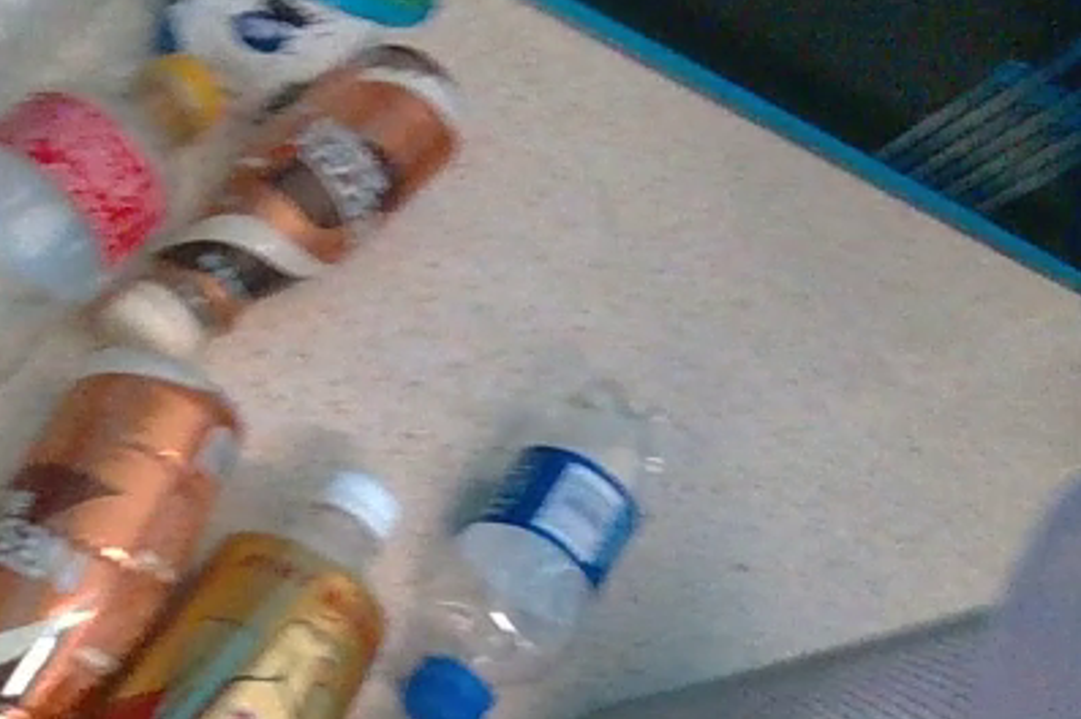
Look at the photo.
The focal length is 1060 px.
- If the red-and-white label at column 74, row 140 is going to bump into the dark blue label at column 554, row 494 by moving sideways, it has to move which way in the picture, left or right?
= right
- A crop window starts centred on the image; to move it farther from the red-and-white label at column 74, row 140, should it slide left or right?
= right
- Reading the image line by line, starting at the top like a page of text, which of the red-and-white label at column 74, row 140 or the dark blue label at column 554, row 494 comes earlier?
= the red-and-white label
